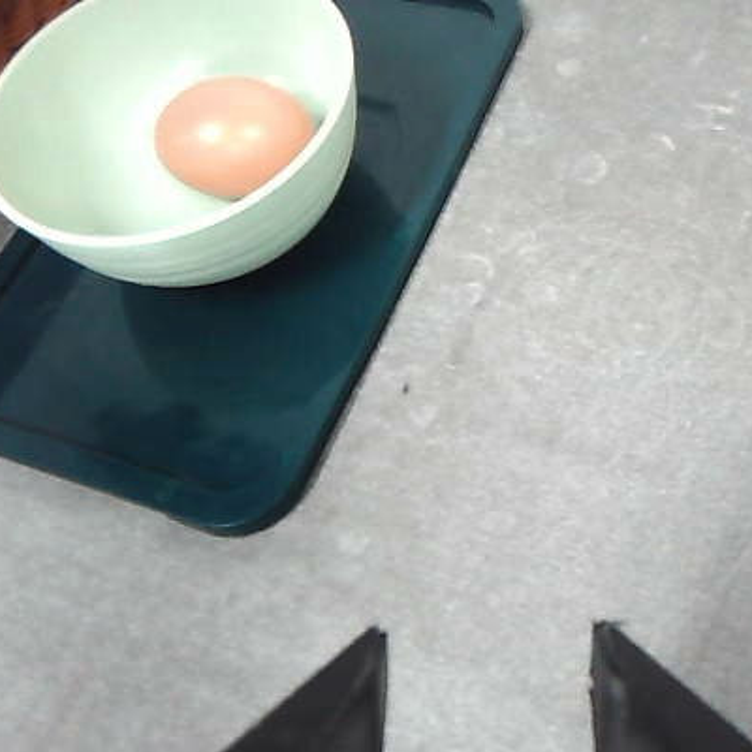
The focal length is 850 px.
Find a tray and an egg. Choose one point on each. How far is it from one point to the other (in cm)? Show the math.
Tray: pixel (188, 403), depth ≈ 30.7 cm
Egg: pixel (230, 132), depth ≈ 30.8 cm
Difference in the image plane ≈ 9.9 cm
Depth difference = 30.8 - 30.7 = 0.1 cm
Distance = sqrt(difference in the image plane^2 + depth difference^2) = sqrt(9.9^2 + 0.1^2) = 9.9 cm
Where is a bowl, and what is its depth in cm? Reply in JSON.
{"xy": [70, 170], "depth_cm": 31.7}
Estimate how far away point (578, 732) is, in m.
0.25
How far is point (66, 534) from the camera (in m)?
0.30
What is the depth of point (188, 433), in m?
0.30
